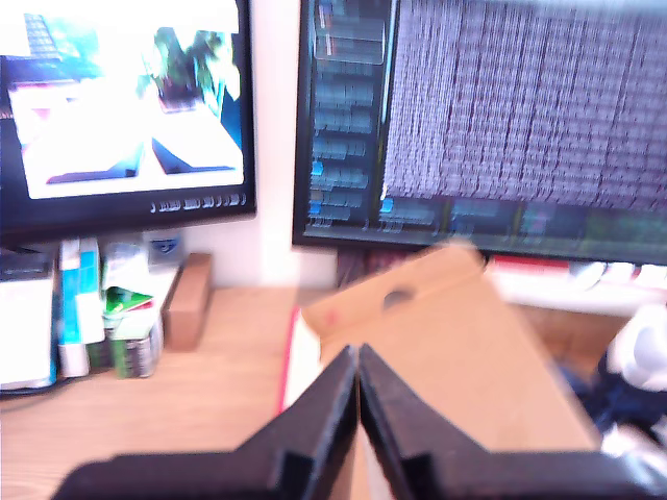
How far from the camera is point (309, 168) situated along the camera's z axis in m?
0.514

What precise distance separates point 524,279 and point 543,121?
16.7 cm

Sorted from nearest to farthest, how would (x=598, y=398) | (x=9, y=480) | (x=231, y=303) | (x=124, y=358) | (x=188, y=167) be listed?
(x=9, y=480) → (x=598, y=398) → (x=124, y=358) → (x=188, y=167) → (x=231, y=303)

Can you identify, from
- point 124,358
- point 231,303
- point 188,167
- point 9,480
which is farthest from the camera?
point 231,303

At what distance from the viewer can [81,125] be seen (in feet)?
1.516

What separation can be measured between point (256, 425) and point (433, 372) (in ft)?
0.560

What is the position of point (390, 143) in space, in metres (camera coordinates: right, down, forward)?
(0.048, -0.124, 0.502)

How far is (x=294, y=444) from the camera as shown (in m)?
0.081

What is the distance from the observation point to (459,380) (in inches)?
14.81

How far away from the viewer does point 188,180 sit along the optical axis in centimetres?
53.6

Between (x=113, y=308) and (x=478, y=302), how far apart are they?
1.209 feet

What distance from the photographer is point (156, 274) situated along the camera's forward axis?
0.584 meters

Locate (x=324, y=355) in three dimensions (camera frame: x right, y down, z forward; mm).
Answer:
(-21, 100, 489)

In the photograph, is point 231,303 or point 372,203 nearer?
point 372,203

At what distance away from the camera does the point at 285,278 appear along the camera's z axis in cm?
67.4

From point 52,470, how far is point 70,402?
0.080m

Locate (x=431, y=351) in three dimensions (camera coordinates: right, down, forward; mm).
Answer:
(76, 81, 415)

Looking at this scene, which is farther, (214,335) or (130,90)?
(214,335)

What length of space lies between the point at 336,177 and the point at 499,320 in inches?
9.02

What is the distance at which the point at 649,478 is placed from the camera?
53 millimetres

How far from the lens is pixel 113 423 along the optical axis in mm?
427

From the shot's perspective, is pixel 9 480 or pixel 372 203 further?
pixel 372 203

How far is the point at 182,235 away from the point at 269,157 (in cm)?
16.0
